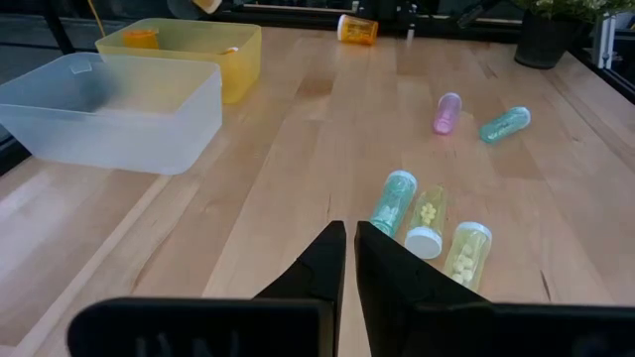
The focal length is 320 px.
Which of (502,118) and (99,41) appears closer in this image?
(502,118)

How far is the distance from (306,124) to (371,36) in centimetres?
32.2

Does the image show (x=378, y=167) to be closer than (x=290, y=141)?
Yes

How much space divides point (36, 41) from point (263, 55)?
3.115 meters

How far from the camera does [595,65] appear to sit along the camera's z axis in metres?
0.577

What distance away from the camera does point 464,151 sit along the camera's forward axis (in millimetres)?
366

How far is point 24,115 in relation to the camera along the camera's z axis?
287mm

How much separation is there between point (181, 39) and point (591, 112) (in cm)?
61.5

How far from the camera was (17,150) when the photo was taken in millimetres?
329

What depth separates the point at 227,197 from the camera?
0.298 meters

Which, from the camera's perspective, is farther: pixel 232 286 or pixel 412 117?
pixel 412 117

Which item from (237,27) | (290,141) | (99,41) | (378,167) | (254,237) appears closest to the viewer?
(254,237)

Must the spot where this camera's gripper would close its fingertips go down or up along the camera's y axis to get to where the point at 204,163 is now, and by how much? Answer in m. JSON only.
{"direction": "up", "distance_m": 0.038}

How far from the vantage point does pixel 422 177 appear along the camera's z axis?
0.328m

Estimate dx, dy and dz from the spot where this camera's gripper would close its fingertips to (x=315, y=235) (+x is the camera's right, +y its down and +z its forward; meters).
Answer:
(-0.015, 0.026, 0.158)

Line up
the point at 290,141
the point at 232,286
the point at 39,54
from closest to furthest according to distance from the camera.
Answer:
the point at 232,286 < the point at 290,141 < the point at 39,54

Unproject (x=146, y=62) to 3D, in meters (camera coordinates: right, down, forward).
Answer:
(-0.205, -0.140, 0.376)

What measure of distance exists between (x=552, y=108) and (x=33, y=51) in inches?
134.39

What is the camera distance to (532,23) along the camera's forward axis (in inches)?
20.98

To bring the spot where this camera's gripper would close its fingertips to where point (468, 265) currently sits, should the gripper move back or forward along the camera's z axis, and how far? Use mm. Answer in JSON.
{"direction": "forward", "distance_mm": 121}

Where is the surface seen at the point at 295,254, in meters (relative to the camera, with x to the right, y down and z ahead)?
(-0.020, 0.057, 0.252)

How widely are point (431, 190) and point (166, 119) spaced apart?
0.815 ft

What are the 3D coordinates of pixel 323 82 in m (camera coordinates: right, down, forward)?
(0.006, -0.153, 0.497)

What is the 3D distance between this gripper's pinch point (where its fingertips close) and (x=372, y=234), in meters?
0.019

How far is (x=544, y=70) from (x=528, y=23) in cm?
8.7

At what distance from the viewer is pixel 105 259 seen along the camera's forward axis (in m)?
0.242

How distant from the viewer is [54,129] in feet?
0.974
